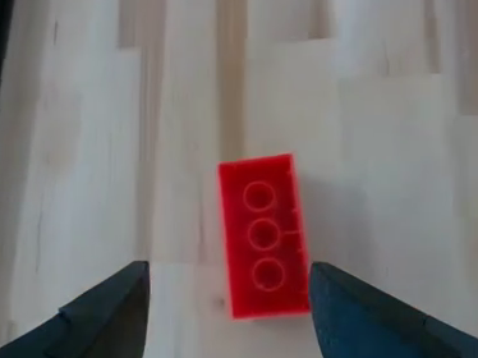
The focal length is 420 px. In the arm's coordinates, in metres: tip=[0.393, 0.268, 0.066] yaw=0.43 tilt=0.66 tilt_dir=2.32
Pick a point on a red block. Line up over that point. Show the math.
Red block: pixel (263, 238)
Going straight down, the gripper lands at: (258, 296)
Offset right in the picture ≈ 0.003 m
Offset up in the picture ≈ 0.024 m
Picture right, in the arm's axes = (cos(yaw), sin(yaw)) = (cos(0.43), sin(0.43)) = (0.909, 0.417)
Picture up, in the arm's axes = (-sin(yaw), cos(yaw)) = (-0.417, 0.909)
Move = offset right × picture right + offset up × picture up = 0.003 × (0.909, 0.417) + 0.024 × (-0.417, 0.909) = (-0.007, 0.023) m
New position = tip + move = (0.393, 0.268) + (-0.007, 0.023) = (0.386, 0.291) m
Length of the move = √((-0.007)² + 0.023²) = 0.024 m
Already lined up (within 0.02 m)? 0.024 ≥ 0.02, so no
